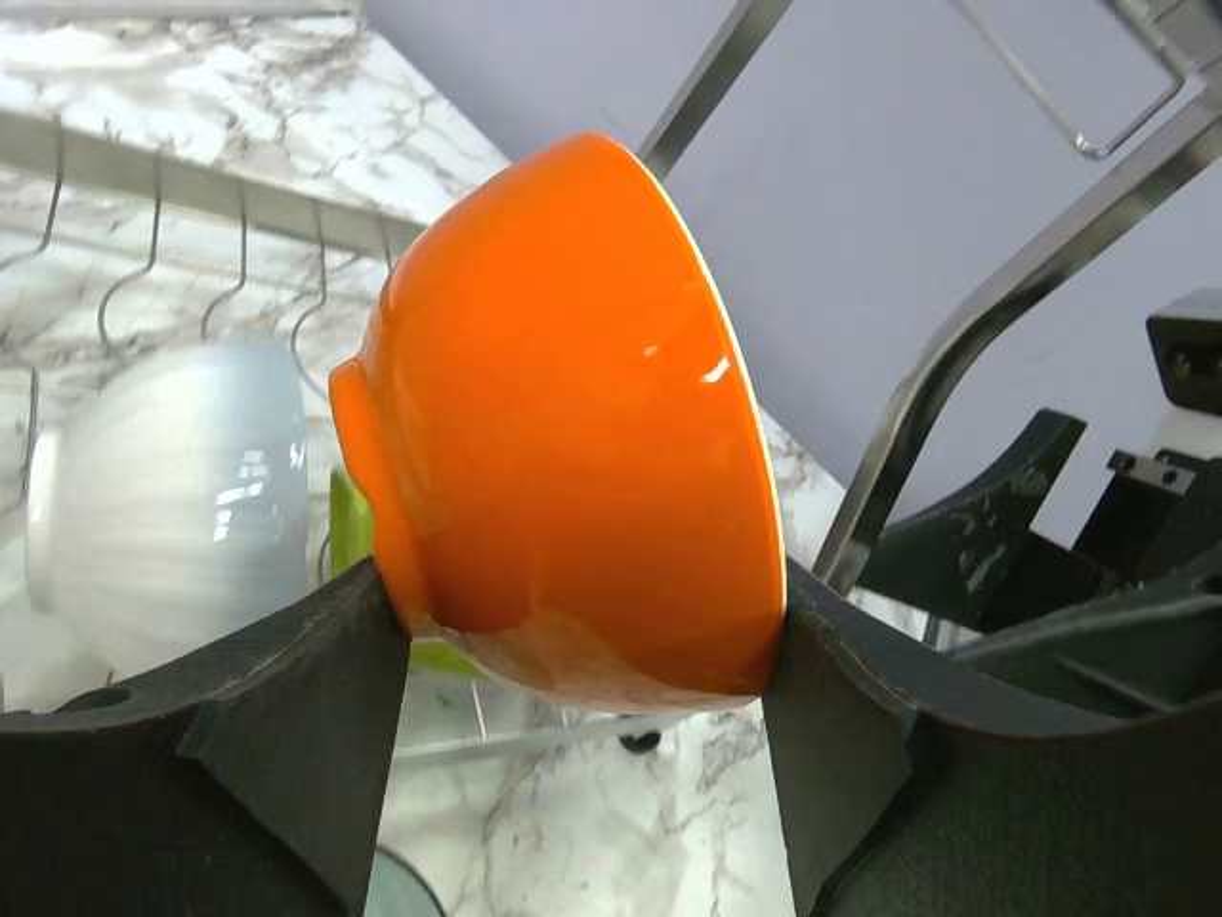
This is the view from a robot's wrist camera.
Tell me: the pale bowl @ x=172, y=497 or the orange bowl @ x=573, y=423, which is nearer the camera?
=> orange bowl
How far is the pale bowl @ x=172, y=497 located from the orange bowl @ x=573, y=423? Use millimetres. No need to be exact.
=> 143
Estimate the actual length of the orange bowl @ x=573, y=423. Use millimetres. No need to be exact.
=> 90
